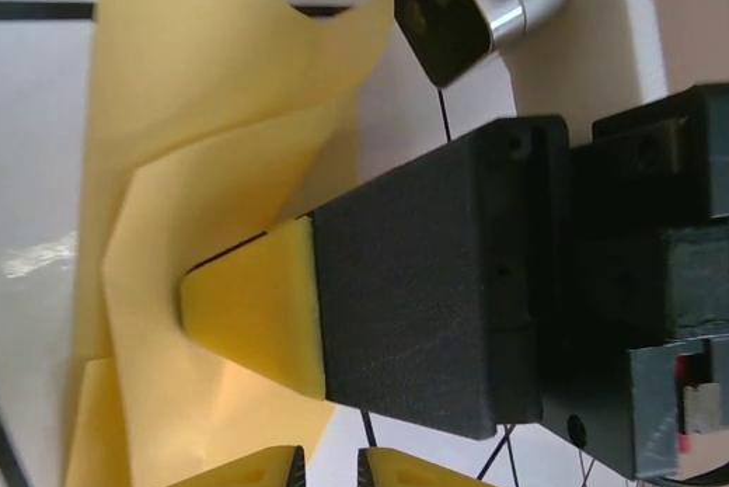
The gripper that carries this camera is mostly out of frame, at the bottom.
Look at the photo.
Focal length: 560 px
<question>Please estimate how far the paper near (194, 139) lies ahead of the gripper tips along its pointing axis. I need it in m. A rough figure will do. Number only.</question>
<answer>0.07</answer>
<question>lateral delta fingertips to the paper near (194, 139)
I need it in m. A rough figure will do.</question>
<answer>0.03 left</answer>
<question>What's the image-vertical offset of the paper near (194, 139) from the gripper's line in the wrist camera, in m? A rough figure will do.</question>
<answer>0.04 up</answer>
